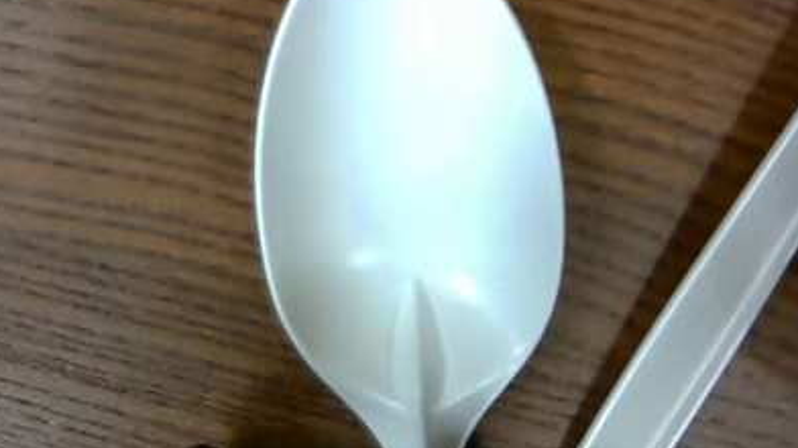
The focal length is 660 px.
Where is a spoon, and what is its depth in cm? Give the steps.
Location: (408, 147)
Opposite edges: (263, 256), (560, 256)
Size in the image = 560 - 263 = 297 px
Real size: about 3.7 cm
Depth = focal length * real size / size in the image = 660 * 3.7 / 297 = 8.2 cm
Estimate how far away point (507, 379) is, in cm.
8.7
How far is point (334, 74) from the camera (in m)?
0.079
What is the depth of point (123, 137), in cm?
9.4
